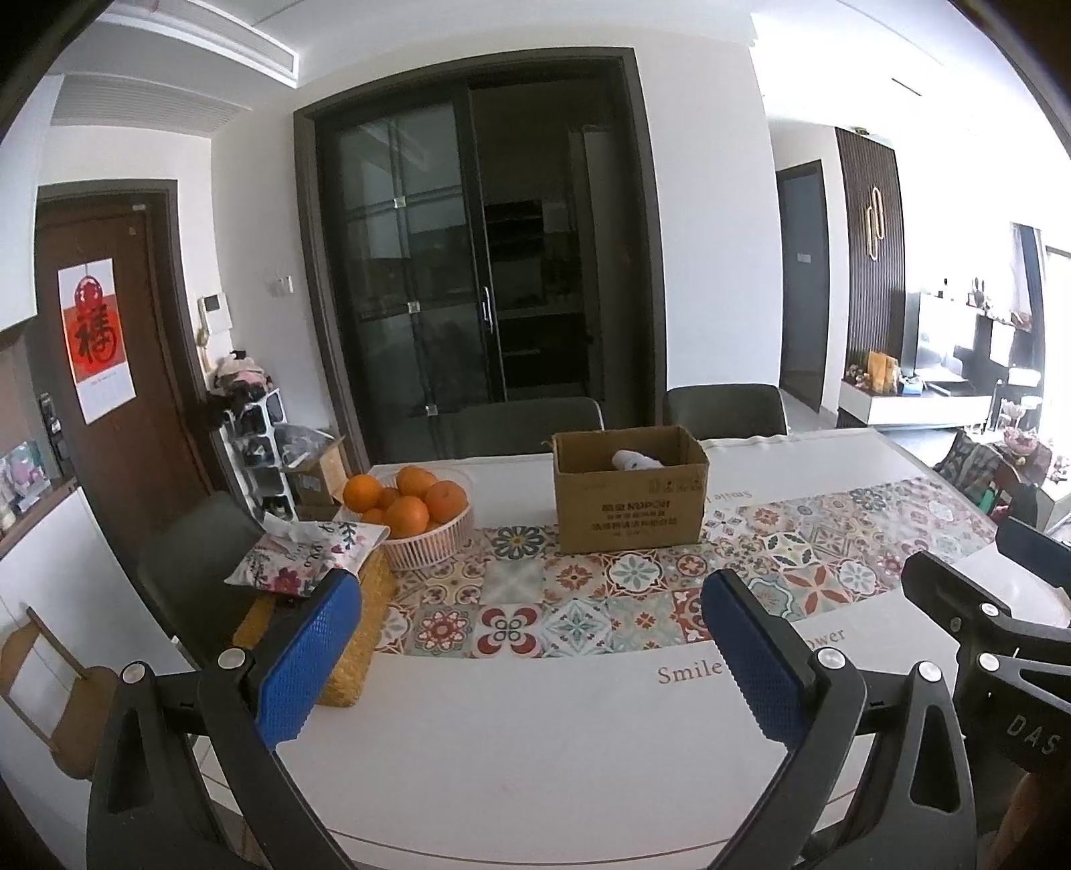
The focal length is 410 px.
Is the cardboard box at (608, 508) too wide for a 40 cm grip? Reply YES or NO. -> NO
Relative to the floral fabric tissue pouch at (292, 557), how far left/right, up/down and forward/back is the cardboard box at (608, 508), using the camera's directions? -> right by 43.7 cm, up by 5.7 cm, forward by 12.9 cm
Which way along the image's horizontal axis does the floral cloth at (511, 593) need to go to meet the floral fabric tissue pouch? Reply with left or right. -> left
